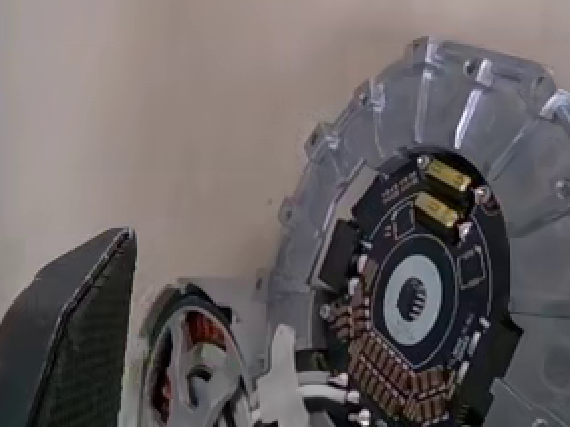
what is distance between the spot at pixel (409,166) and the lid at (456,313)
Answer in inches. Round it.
1 inch.
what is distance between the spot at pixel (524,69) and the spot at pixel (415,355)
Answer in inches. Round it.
2 inches.
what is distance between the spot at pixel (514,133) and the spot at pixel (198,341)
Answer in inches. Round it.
4 inches.
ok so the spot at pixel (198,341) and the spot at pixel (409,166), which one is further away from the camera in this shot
The spot at pixel (198,341).
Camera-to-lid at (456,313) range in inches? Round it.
4 inches.
